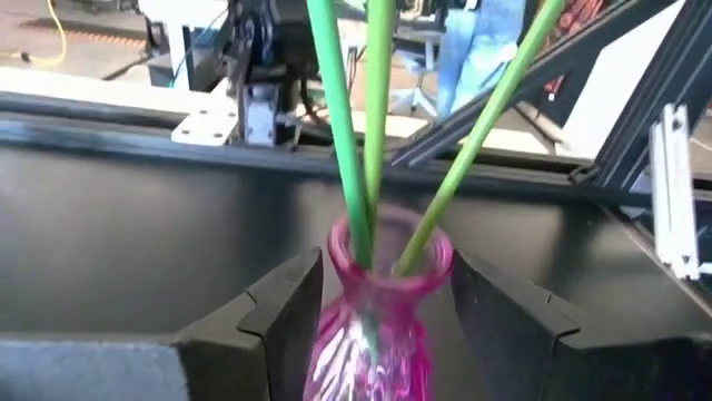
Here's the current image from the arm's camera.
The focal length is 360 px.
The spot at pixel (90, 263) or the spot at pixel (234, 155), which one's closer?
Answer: the spot at pixel (90, 263)
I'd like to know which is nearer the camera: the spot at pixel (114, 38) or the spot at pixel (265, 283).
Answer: the spot at pixel (265, 283)
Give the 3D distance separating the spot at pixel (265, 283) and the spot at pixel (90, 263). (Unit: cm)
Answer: approx. 20.9cm
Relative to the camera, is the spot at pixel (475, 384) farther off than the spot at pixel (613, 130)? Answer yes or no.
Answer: no
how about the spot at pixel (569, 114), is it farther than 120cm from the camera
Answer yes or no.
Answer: yes
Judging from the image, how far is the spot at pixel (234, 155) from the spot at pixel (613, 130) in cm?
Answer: approx. 37.3cm
